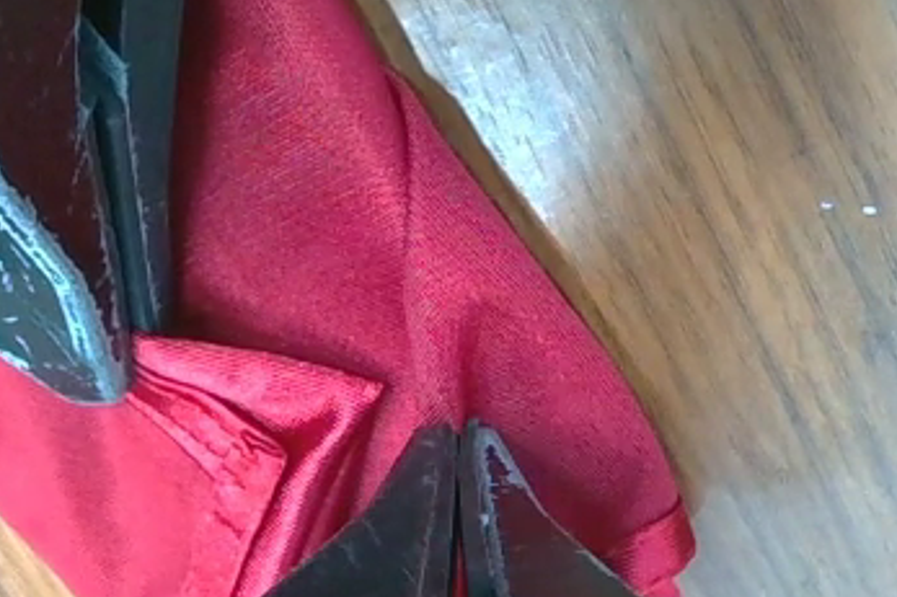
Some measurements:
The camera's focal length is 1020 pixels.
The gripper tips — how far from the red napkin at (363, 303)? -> 2.5 cm.
